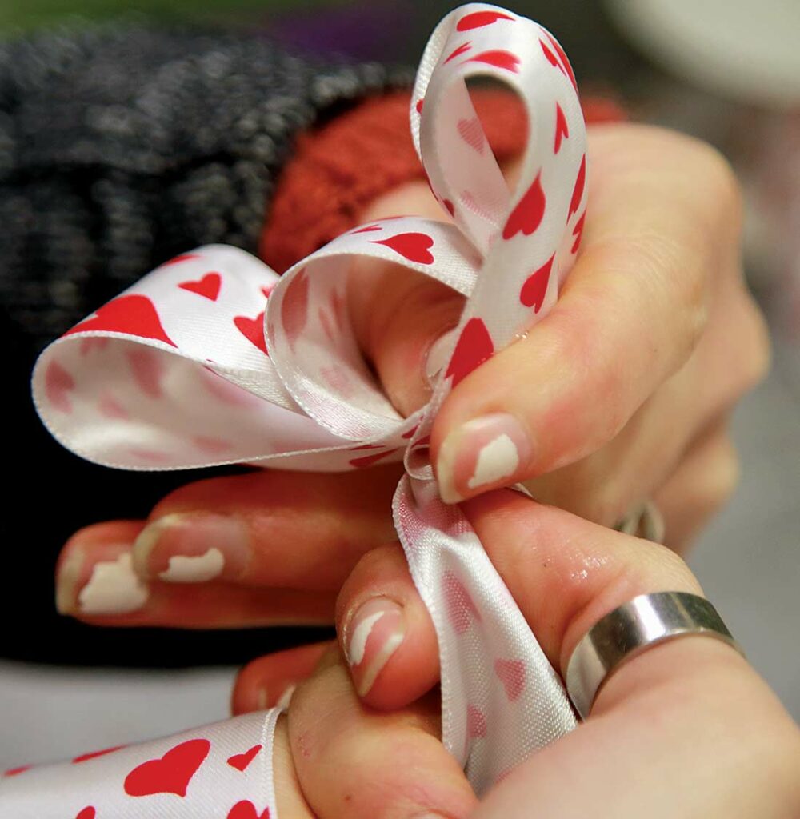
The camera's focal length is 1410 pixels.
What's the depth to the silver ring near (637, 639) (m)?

Approximately 0.175 meters.

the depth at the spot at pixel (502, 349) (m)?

It's roughly 0.190 meters from the lens.

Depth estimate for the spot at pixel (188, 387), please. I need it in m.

About 0.213 meters from the camera.

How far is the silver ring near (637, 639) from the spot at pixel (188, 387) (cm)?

Around 7.9 centimeters, point to point.

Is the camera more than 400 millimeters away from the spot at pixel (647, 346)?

No.

